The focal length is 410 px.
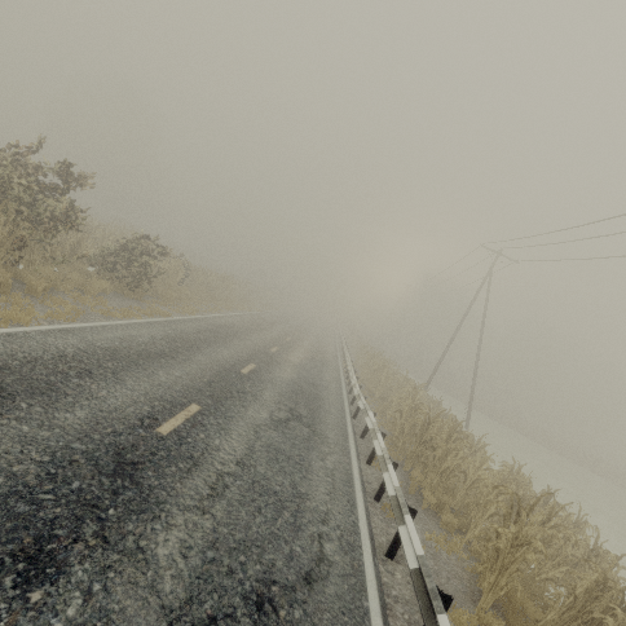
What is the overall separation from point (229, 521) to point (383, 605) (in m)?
2.26

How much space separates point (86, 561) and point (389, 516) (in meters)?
5.92

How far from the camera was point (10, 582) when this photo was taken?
3161mm

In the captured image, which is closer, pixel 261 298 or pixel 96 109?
pixel 261 298

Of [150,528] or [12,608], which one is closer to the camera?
[12,608]

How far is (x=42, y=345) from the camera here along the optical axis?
25.2 ft

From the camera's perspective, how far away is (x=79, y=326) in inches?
386

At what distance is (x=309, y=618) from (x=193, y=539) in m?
1.48

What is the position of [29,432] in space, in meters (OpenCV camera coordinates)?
(-3.35, 1.43, 4.99)

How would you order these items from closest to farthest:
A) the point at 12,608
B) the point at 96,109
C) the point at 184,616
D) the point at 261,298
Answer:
the point at 12,608
the point at 184,616
the point at 261,298
the point at 96,109

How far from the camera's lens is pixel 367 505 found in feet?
26.5

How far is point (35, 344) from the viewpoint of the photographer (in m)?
7.63

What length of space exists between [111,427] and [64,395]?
0.96m

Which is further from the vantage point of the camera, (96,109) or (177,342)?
(96,109)

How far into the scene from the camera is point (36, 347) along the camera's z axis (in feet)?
24.7

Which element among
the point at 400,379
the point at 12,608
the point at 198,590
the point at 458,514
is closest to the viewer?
the point at 12,608

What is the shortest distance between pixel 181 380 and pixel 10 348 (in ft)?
10.3

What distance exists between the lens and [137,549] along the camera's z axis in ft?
13.3

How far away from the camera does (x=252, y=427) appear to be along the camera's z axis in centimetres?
852

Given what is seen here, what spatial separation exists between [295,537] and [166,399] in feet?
12.0

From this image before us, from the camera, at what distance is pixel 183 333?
45.3 ft
